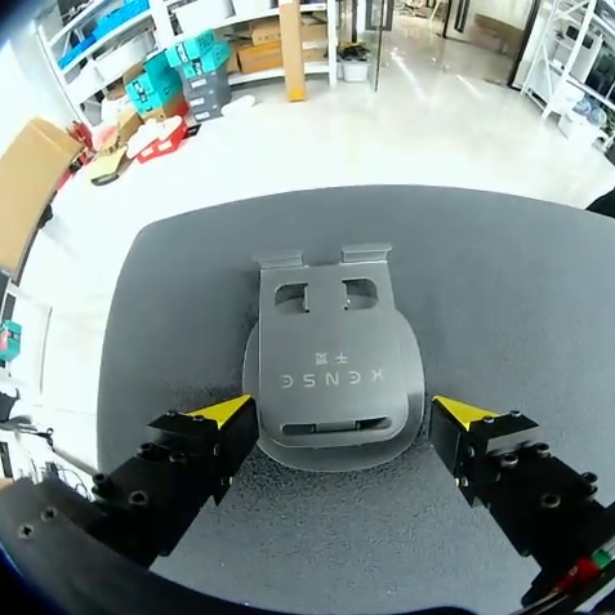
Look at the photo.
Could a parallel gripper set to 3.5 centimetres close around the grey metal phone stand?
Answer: no
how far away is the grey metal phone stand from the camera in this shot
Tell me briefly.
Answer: Looks like 10.2 centimetres.
